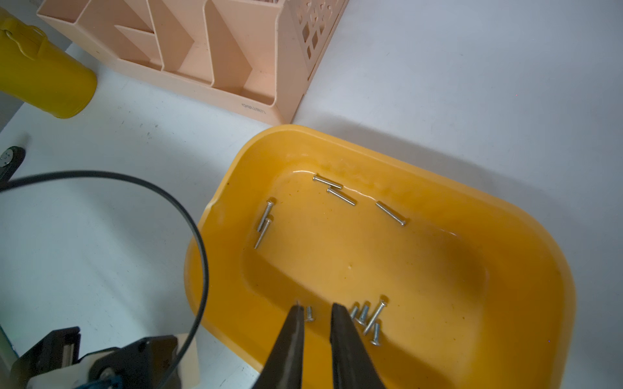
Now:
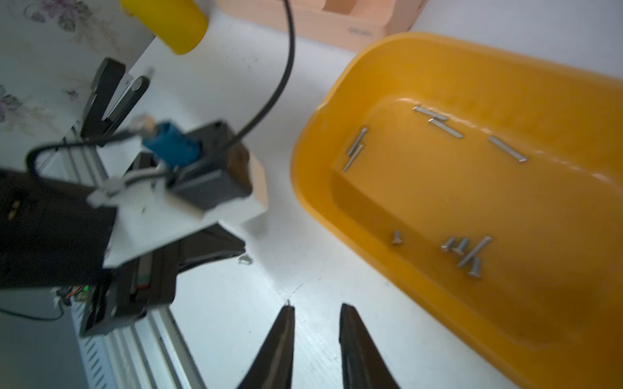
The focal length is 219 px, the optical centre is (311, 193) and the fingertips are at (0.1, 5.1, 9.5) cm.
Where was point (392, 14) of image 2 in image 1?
[277, 98]
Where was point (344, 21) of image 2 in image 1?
[236, 98]
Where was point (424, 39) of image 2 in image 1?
[305, 133]
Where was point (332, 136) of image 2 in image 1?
[235, 220]
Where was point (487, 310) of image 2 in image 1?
[390, 373]
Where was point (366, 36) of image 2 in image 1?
[260, 112]
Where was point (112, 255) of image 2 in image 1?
out of view
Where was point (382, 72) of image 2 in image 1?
[273, 153]
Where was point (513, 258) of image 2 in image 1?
[404, 317]
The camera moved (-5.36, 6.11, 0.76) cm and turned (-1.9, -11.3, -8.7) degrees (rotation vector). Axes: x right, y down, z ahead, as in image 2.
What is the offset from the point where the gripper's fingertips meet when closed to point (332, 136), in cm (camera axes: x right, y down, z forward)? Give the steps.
Match in image 1: (235, 220)
Lens distortion: small, but non-square pixels can throw off triangulation
Depth by eye ≈ 21.5 cm
Right of the camera ≈ 2.1 cm
Down from the camera ≈ -5.2 cm
Offset = (right, down, depth) - fingertips = (2.1, -5.2, 21.5) - (0.1, 5.1, 9.5) = (2.0, -10.3, 12.0) cm
Between the fingers? no
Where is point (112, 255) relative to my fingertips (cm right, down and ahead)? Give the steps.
Match in image 1: out of view, so can't triangulate
Depth by eye ≈ 12.2 cm
Right of the camera ≈ -11.1 cm
Down from the camera ≈ 3.2 cm
Offset = (right, down, depth) - fingertips = (-11.1, 3.2, 12.2) - (0.1, 5.1, 9.5) = (-11.2, -1.9, 2.7) cm
Between the fingers? no
